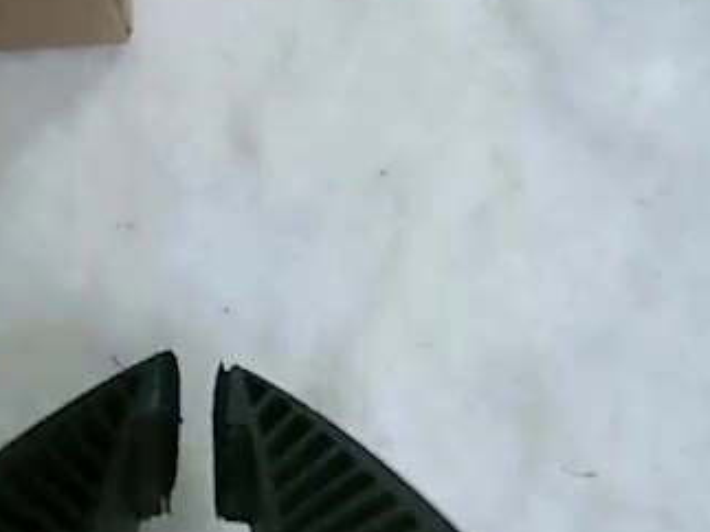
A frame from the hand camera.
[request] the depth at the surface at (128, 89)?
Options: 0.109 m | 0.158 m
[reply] 0.158 m
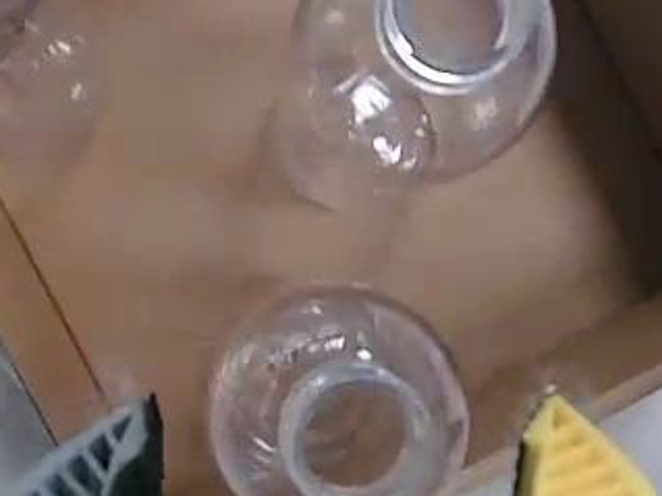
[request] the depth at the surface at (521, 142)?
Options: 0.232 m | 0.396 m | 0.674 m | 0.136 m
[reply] 0.232 m
